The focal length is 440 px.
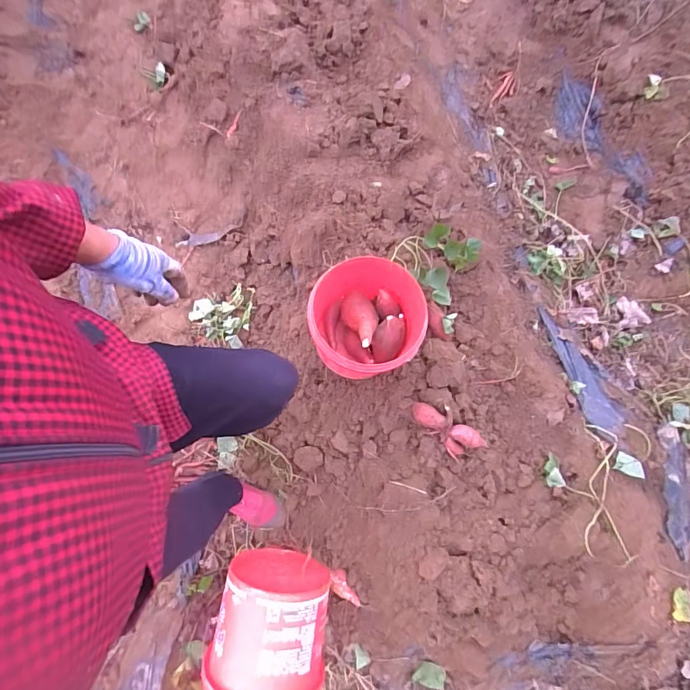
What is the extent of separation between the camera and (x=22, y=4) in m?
1.950

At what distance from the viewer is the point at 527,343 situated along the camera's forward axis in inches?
49.12

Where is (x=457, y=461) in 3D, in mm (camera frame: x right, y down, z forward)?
(282, 293, 1105)

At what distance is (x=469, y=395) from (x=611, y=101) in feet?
3.894

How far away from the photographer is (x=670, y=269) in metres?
1.382

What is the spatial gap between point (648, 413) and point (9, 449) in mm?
1413

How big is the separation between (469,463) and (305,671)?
0.581 m

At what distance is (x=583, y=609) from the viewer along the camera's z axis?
104.2cm

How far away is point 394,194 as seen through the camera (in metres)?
1.370

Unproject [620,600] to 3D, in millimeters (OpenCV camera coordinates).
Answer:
(636, 590, 1016)

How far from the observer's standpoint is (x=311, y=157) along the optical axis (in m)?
1.427

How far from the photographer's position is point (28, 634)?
0.191m

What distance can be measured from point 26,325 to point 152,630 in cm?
108.2

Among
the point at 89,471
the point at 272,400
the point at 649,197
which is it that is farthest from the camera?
the point at 649,197

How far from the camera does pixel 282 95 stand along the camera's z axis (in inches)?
58.28

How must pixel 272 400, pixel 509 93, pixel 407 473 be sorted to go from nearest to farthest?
pixel 272 400 → pixel 407 473 → pixel 509 93

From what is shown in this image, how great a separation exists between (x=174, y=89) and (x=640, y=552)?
207.1cm

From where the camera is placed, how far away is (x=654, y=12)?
158.4cm

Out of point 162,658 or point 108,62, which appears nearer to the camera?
point 162,658

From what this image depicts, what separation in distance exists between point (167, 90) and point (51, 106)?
43.6 cm

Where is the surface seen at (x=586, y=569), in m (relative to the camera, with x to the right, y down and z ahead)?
(0.591, 0.547, 1.076)

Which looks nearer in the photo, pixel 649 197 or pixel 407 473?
pixel 407 473

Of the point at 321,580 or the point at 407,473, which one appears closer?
the point at 321,580
